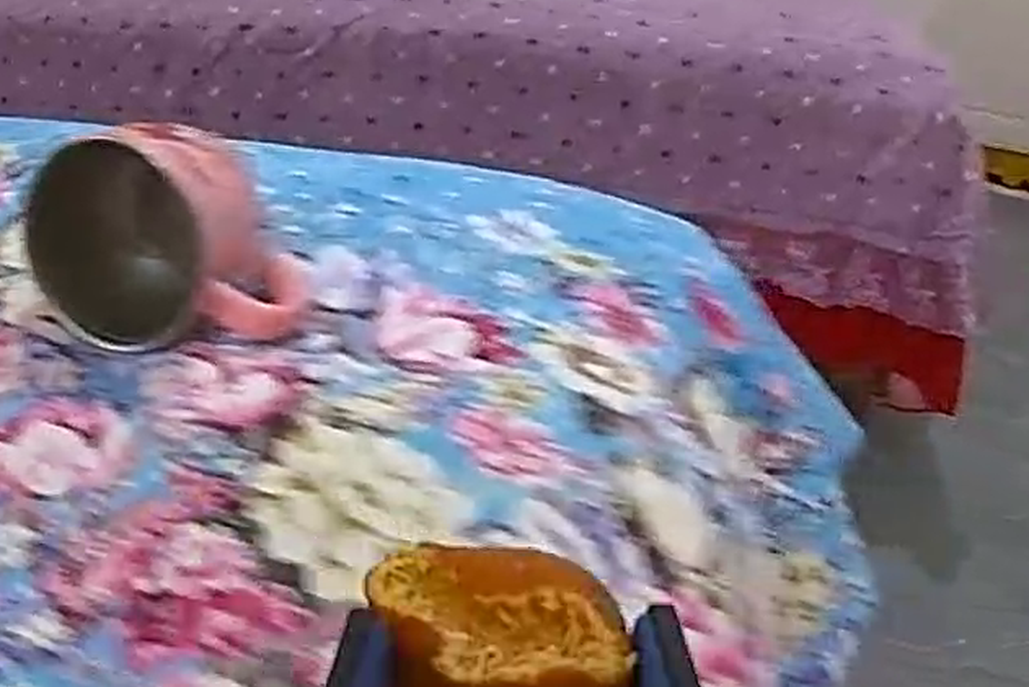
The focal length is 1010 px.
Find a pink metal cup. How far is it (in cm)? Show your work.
Position in the image: (144, 232)
Edges: (156, 124), (172, 341)
Size in pixels = sqrt((172 - 156)^2 + (341 - 124)^2) = 218 px
True size ≈ 7.6 cm
Distance = focal length * true size / size in pixels = 1010 * 7.6 / 218 = 35.2 cm
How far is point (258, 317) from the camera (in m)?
0.343
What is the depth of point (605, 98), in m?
0.968
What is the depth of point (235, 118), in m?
1.012
